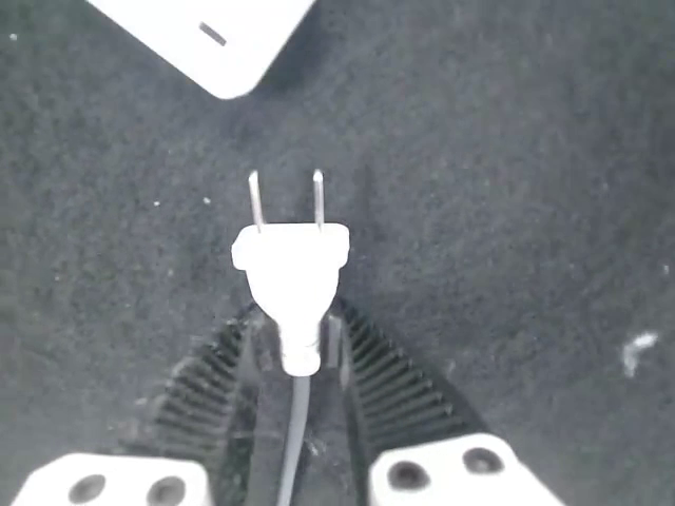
point (x=273, y=266)/point (x=19, y=393) farther from lens: point (x=19, y=393)
the white two-prong plug at pixel (x=291, y=254) distance from point (x=193, y=195): 3.0 cm
distance between the black bench at pixel (x=506, y=159) and point (x=450, y=407): 6.2 cm
point (x=488, y=101) vs point (x=450, y=407) closest: point (x=450, y=407)
the black bench at pixel (x=506, y=159) distance from lens: 11.7 cm
point (x=273, y=266)–point (x=488, y=101) distance: 6.3 cm
